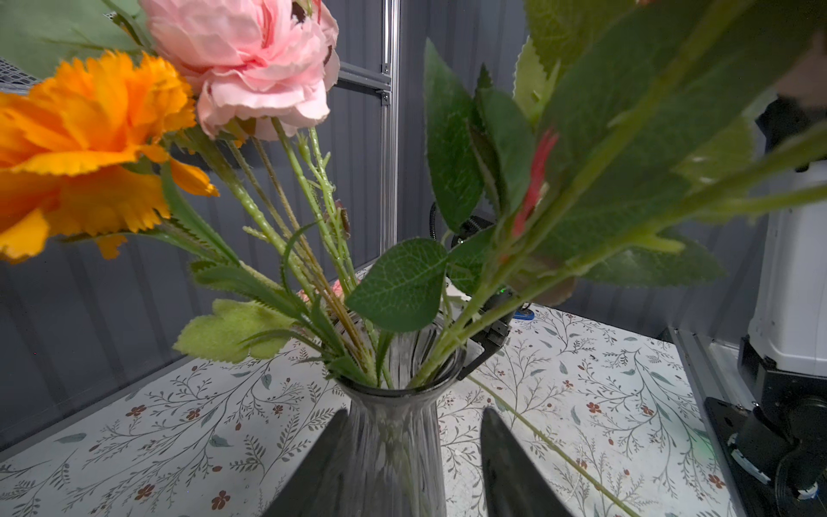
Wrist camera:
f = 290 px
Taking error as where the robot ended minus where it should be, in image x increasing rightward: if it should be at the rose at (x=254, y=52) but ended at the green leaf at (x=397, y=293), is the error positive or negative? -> positive
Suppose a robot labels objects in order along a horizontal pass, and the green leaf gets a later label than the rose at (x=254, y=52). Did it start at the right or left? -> left
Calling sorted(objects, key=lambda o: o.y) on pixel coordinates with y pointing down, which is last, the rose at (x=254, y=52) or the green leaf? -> the green leaf
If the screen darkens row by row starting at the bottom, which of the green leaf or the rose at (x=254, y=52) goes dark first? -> the green leaf
